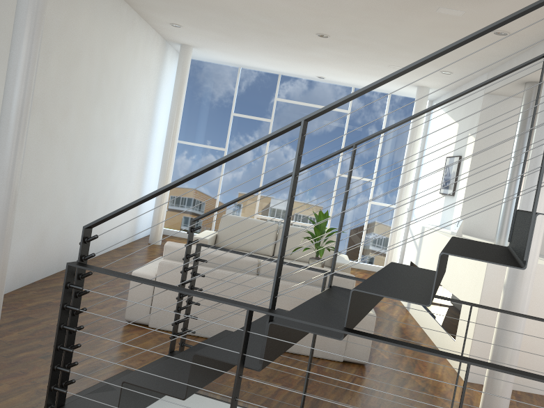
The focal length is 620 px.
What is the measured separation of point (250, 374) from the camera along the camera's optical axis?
3.45 metres

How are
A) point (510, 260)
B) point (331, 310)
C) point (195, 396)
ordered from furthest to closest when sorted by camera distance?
point (195, 396), point (331, 310), point (510, 260)

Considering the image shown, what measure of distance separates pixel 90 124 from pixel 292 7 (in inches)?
77.9

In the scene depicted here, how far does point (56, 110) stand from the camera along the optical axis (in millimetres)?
4569

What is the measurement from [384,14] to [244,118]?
4.08m

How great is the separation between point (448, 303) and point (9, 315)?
10.1ft

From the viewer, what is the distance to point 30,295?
170 inches

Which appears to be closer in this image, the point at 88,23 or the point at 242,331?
the point at 242,331

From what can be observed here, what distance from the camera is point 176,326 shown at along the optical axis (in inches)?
122

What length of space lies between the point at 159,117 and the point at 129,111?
132cm

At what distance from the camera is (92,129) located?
539 cm

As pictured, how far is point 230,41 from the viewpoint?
662cm

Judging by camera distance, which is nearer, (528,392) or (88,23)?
(528,392)

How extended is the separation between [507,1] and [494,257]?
236cm

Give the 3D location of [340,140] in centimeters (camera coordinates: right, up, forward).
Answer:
(94, 86, 836)

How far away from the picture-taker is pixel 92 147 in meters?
5.47

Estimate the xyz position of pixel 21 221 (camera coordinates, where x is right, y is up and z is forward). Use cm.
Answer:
(-172, -12, 430)

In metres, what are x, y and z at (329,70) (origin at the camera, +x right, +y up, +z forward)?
(0.68, 1.58, 7.32)

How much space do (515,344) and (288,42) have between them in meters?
3.88

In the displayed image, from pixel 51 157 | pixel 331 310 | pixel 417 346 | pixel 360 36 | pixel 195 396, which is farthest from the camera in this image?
pixel 360 36

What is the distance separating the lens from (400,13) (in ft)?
14.5

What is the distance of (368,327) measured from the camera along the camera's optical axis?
3.94 metres

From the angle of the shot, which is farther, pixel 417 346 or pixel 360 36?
pixel 360 36
